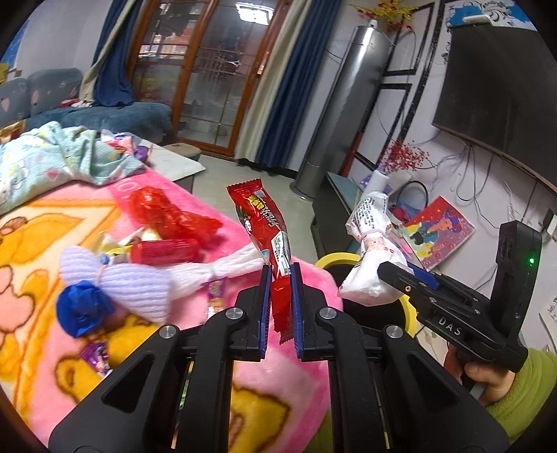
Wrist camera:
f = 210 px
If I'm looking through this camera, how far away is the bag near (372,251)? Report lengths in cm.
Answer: 20.6 cm
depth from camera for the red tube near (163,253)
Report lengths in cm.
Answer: 21.9 cm
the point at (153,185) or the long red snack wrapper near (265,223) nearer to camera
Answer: the long red snack wrapper near (265,223)
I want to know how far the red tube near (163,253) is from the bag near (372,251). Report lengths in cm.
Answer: 22.9 cm
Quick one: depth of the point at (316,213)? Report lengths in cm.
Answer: 144.4 cm
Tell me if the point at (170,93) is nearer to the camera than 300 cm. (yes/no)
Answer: yes
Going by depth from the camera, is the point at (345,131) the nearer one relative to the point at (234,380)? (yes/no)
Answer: no
